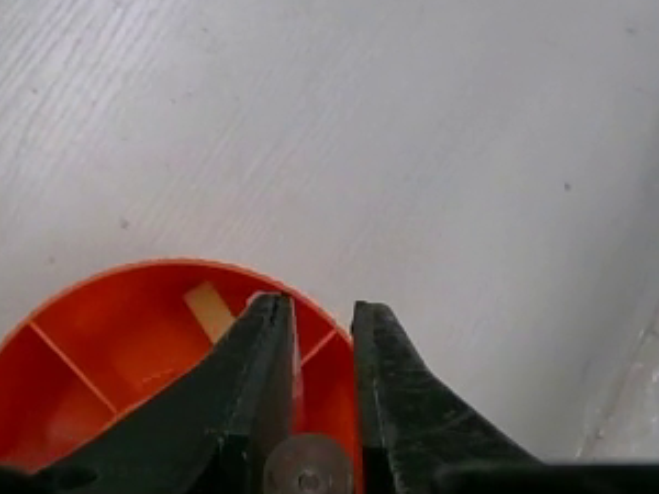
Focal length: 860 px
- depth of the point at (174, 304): 13.3 in
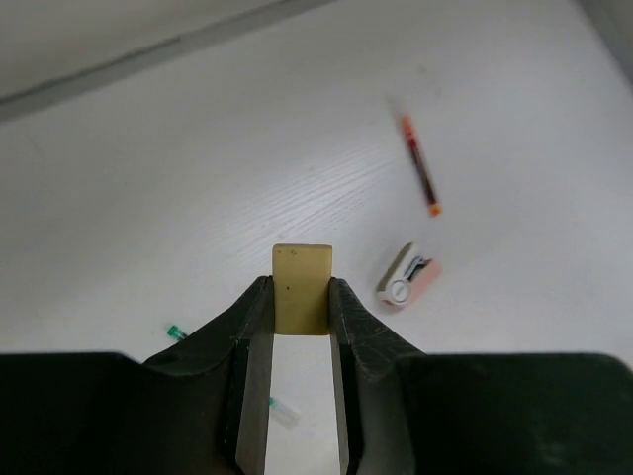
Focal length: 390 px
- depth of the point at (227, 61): 15.8 in
